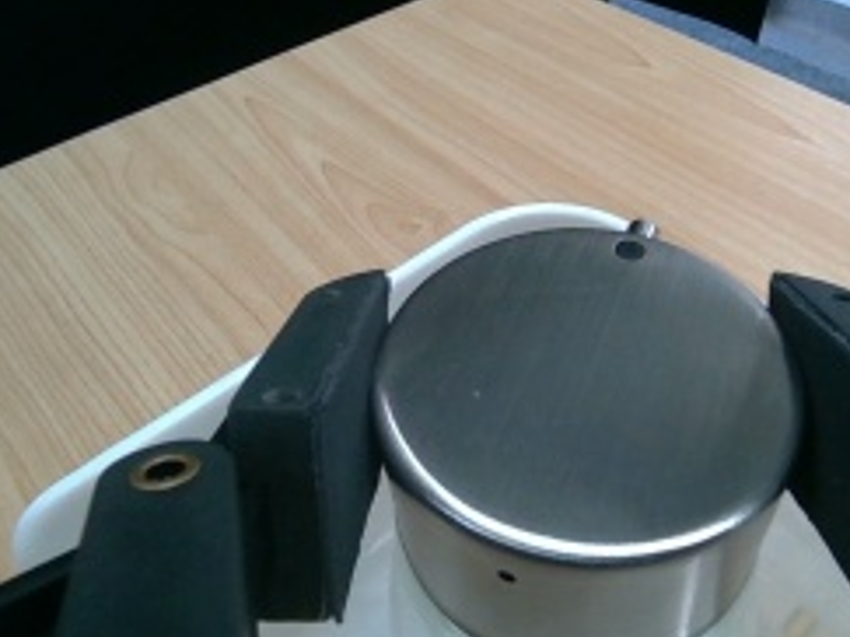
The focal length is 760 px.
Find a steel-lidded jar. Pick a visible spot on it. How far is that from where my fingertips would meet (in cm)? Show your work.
Where the fingertips would meet: at (568, 345), depth ~ 11.2 cm
Steel-lidded jar: at (585, 404), depth ~ 7.4 cm
Forward = object depth - fingertip depth = 7.4 - 11.2 = -3.8 cm
Right of the fingertips ~ -0.1 cm
Down from the fingertips ~ 0.3 cm
Distance = sqrt(forward**2 + right**2 + down**2) = sqrt((-3.8)**2 + (-0.1)**2 + 0.3**2) = 3.8 cm
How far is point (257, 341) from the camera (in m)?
0.26
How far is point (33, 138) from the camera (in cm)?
99.1
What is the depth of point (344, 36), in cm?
41.7
